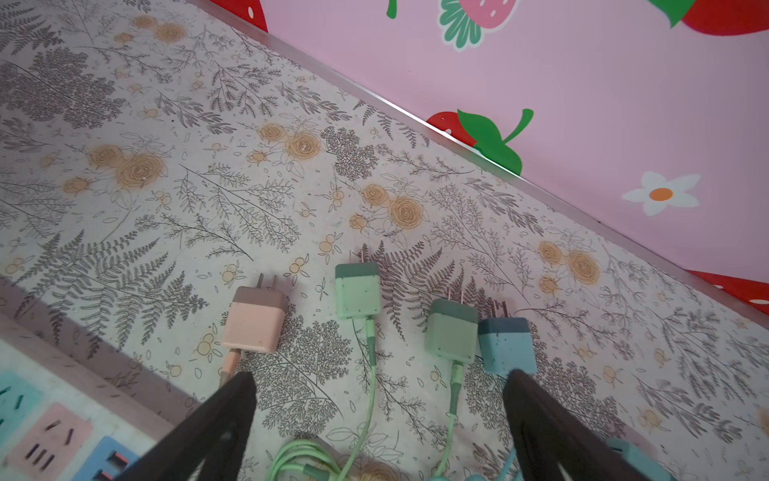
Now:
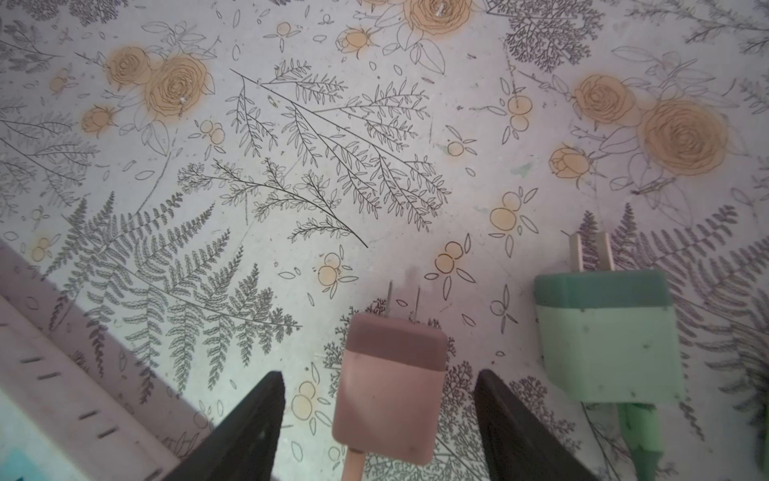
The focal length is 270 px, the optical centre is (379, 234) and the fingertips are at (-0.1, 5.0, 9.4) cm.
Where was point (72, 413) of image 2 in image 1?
[46, 354]
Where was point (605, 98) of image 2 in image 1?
[376, 194]
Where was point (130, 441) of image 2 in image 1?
[85, 372]
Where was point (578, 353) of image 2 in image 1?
[340, 296]
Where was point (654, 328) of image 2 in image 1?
[369, 283]
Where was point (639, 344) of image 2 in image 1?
[363, 290]
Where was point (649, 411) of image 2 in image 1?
[369, 320]
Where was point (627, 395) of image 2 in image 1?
[357, 311]
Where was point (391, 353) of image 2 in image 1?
[255, 302]
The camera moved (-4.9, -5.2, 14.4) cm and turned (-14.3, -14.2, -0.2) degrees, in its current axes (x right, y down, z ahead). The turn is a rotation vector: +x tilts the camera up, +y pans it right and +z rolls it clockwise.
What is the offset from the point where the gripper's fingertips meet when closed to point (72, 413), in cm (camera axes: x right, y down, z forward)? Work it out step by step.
Same point in image 1: (46, 354)
Lens distortion: small
Without the rotation = (46, 354) rotated by (14.3, 14.2, 0.2) degrees = (190, 263)
Disparity in y = 263 - 413 = -150 px
Pixels from centre = 263 - 234 = 29 px
Depth = (focal length * move down - pixels from centre * move ahead) / disparity = (270 * (-5.2) - 29 * 14.4) / (-150) = (-1404 - 417.6) / (-150) = -1821.6 / (-150) = 12.1 cm
Right of the camera ~ -13.8 cm
Down from the camera ~ 7.5 cm
Offset = (right, down, depth) - fingertips = (-13.8, 7.5, 12.1) - (-0.1, 5.0, 9.4) = (-13.7, 2.5, 2.7) cm
If I closed now, would that point be between the fingertips? no
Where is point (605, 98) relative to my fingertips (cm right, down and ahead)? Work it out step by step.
Same point in image 1: (376, 194)
Lens distortion: small
Without the rotation = (376, 194) rotated by (14.3, 14.2, 0.2) degrees = (447, 118)
Disparity in x = 447 - 605 = -158 px
Pixels from centre = 447 - 379 = 68 px
Depth = (focal length * move right - pixels from centre * move ahead) / disparity = (270 * (-4.9) - 68 * 14.4) / (-158) = (-1323 - 979.2) / (-158) = -2302.2 / (-158) = 14.6 cm
Right of the camera ~ 12.3 cm
Down from the camera ~ -6.9 cm
Offset = (right, down, depth) - fingertips = (12.3, -6.9, 14.6) - (-0.1, 5.0, 9.4) = (12.4, -11.9, 5.2) cm
If I closed now, would that point be between the fingertips? no
